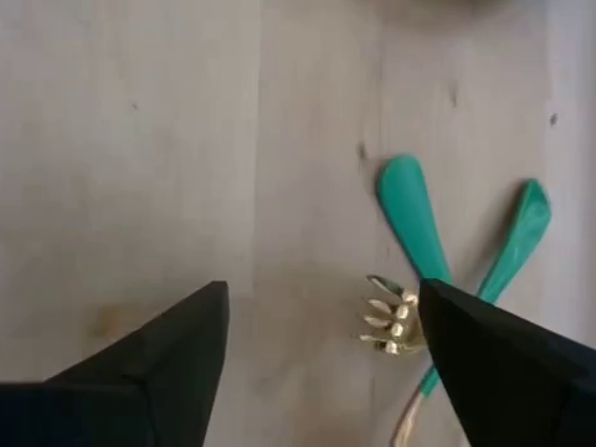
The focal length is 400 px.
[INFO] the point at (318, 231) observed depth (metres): 0.13
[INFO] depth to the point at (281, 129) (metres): 0.12
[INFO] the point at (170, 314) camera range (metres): 0.08
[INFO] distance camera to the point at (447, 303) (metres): 0.09
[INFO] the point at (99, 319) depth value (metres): 0.10
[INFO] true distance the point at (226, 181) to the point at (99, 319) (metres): 0.05
